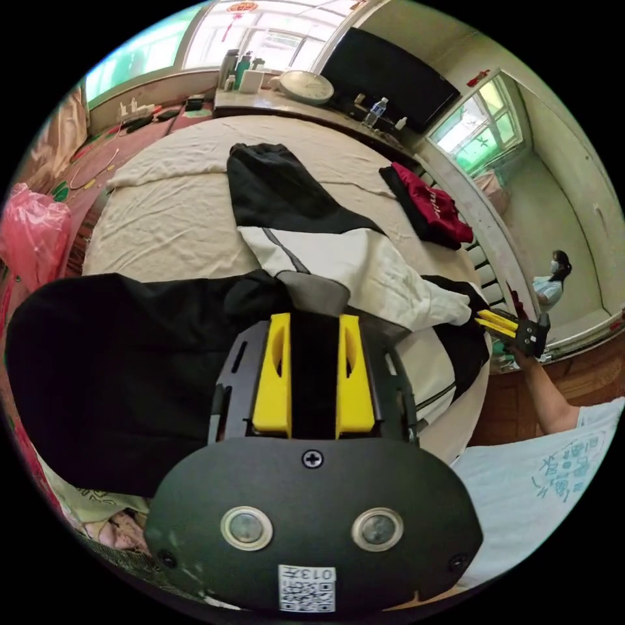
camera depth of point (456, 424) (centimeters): 33.4
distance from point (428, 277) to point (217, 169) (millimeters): 549
